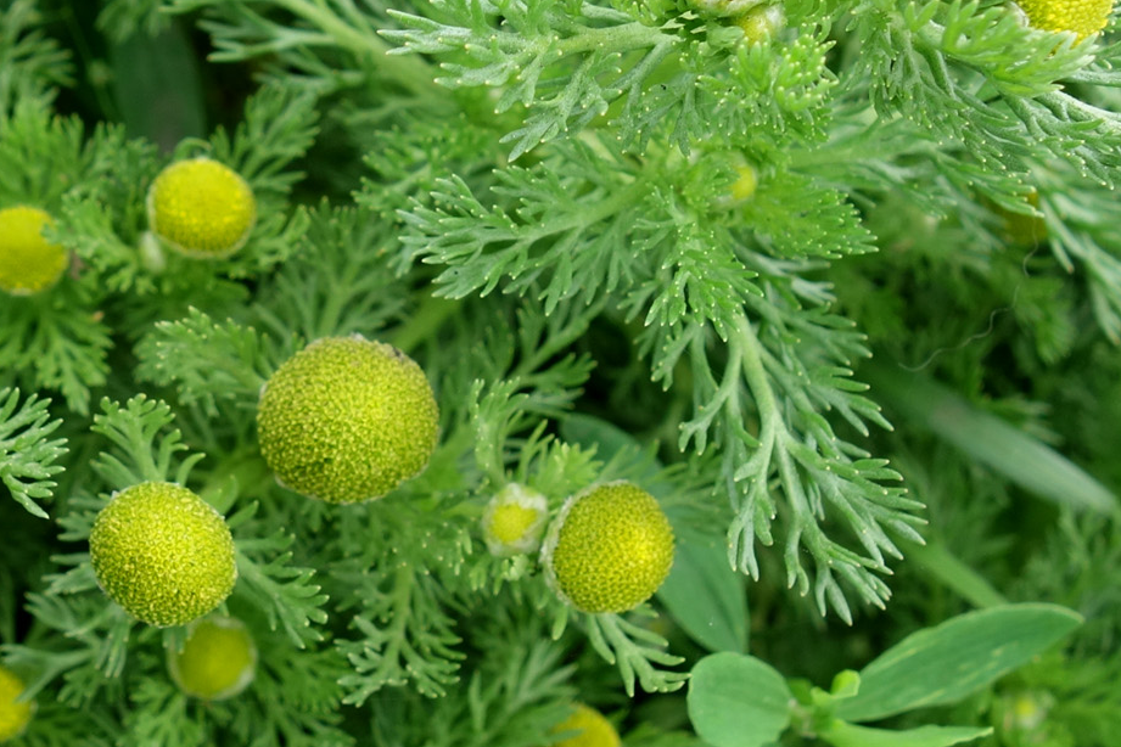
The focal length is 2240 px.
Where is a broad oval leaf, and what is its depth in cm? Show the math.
Location: (956, 657)
Opposite edges: (836, 709), (1071, 611)
Span in pixels = sqrt((1071 - 836)^2 + (709 - 611)^2) = 255 px
Actual span ≈ 1.3 cm
Distance = focal length * actual span / span in pixels = 2240 * 1.3 / 255 = 11.4 cm
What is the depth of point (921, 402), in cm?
13.2
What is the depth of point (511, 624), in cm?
12.2
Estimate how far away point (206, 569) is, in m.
0.104
